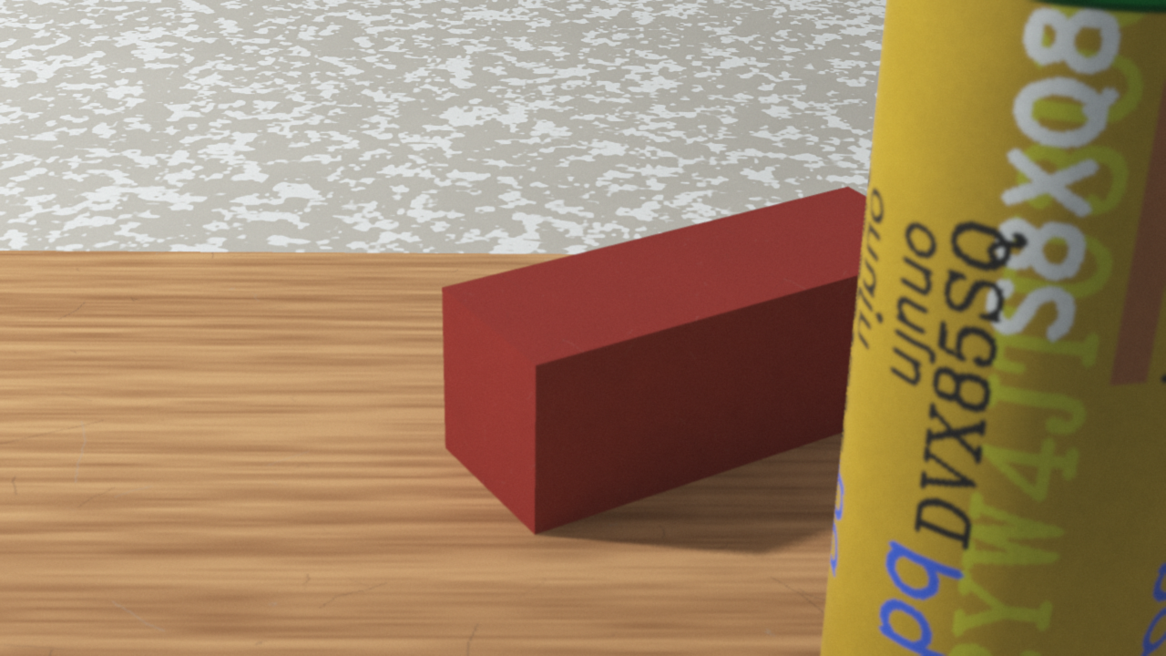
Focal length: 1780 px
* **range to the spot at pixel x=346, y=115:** 20.9 inches.
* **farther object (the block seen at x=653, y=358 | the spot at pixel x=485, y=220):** The spot at pixel x=485, y=220.
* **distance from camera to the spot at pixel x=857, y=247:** 14.5 inches.
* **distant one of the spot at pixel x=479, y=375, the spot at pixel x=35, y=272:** The spot at pixel x=35, y=272.
